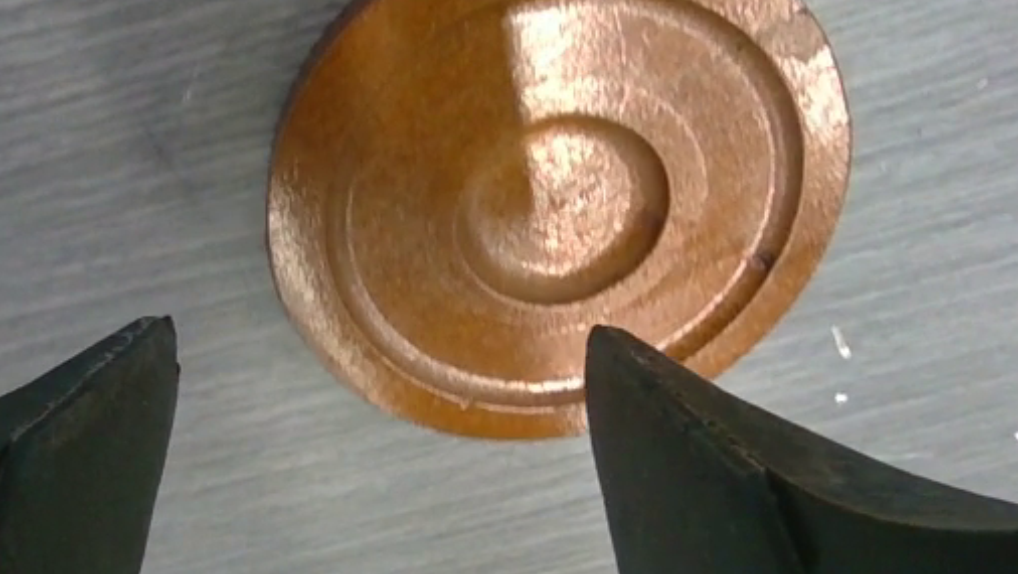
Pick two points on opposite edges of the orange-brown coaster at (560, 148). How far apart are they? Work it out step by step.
True span ≈ 10.8 cm
Edges: (277, 282), (829, 52)
Span in the image = √((829 - 277)² + (282 - 52)²) = 598 px
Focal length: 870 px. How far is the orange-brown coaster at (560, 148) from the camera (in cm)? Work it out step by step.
Distance from the camera = focal length · true span / span in the image = 870 · 10.8 / 598 = 15.7 cm
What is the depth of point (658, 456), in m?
0.11
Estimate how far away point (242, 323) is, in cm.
18.1
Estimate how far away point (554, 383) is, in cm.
18.4
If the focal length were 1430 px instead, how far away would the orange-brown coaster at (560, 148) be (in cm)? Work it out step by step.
Distance from the camera = focal length · true span / span in the image = 1430 · 10.8 / 598 = 25.8 cm
